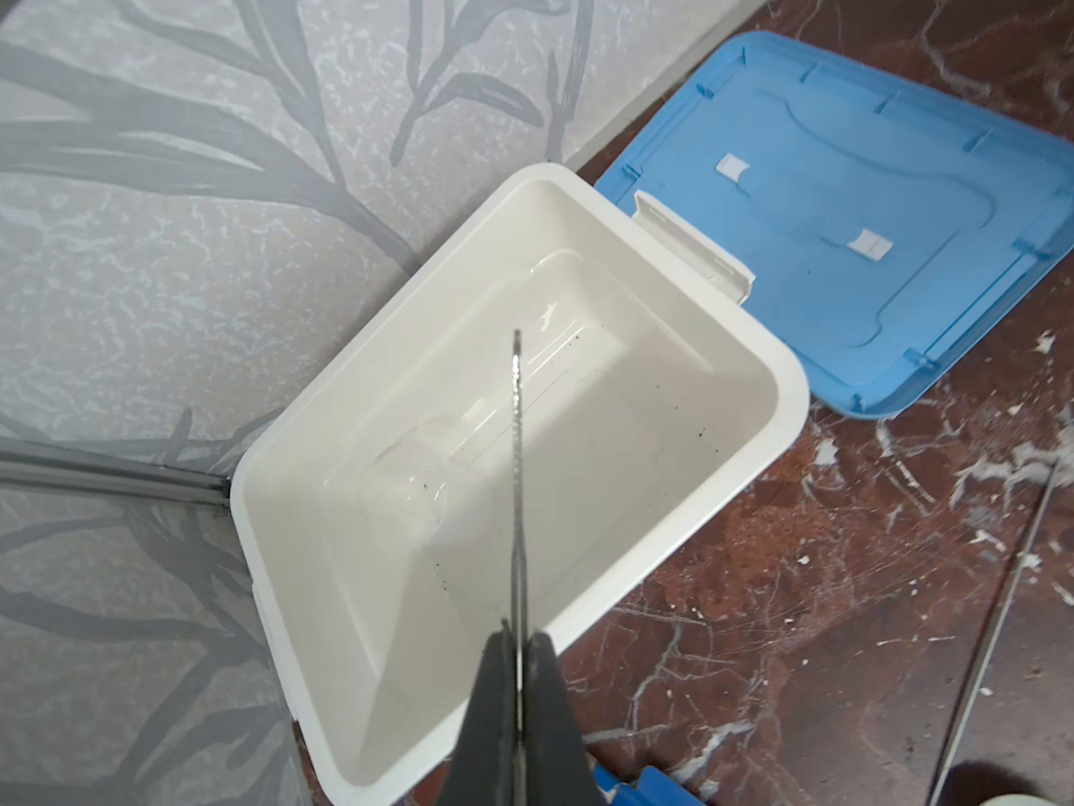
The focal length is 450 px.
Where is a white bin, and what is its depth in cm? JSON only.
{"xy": [626, 401], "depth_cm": 41.3}
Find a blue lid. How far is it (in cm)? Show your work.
Pixel: (899, 208)
Endpoints: (717, 49), (1001, 316)
Size in the image = √((1001 - 717)² + (316 - 49)²) = 390 px
True size ≈ 34.5 cm
Distance from the camera = focal length · true size / size in the image = 450 · 34.5 / 390 = 39.8 cm
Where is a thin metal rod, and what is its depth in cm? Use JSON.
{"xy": [989, 636], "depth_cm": 29.0}
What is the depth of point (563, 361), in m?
0.447
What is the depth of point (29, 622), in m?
0.392
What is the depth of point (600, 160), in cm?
50.5
